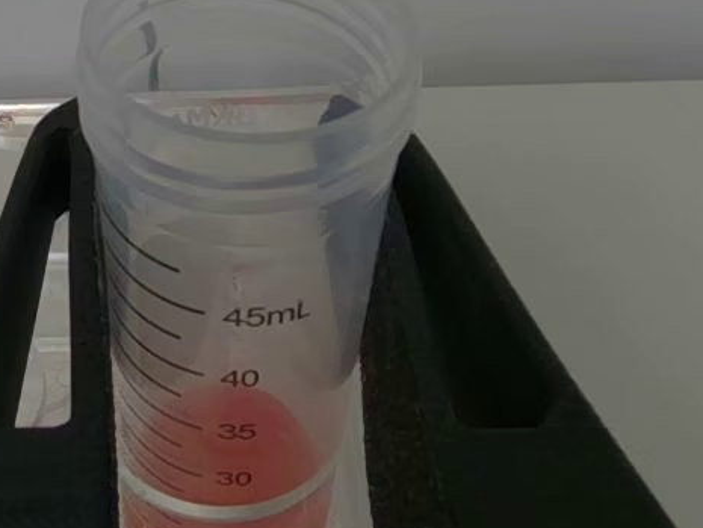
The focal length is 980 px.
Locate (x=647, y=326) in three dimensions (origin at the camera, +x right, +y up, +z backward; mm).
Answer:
(68, -14, -253)

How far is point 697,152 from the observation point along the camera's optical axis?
0.302m

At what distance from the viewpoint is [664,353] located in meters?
0.248

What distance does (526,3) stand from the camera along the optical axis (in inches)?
11.52

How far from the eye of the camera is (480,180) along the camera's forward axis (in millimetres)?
286

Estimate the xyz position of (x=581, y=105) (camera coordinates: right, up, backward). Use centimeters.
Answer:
(6.7, 4.9, -31.1)

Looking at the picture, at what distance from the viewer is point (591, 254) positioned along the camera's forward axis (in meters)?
0.269

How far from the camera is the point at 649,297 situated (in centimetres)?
26.0

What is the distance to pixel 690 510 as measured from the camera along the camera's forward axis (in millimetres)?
218

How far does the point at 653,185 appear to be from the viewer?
0.951 feet

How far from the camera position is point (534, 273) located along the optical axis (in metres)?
0.263
